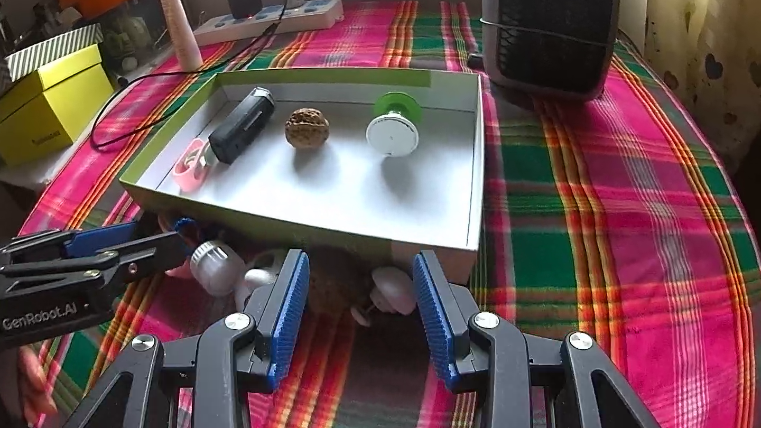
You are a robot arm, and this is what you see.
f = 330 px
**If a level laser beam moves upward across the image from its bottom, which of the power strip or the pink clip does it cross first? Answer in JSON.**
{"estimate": "the pink clip"}

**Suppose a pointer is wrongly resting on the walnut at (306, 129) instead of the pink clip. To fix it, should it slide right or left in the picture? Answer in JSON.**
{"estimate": "left"}

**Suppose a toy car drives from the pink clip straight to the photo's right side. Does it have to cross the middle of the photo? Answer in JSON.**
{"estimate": "yes"}

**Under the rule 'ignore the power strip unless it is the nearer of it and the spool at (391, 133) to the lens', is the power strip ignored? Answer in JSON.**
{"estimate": "yes"}

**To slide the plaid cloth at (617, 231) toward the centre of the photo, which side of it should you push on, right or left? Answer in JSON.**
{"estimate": "right"}

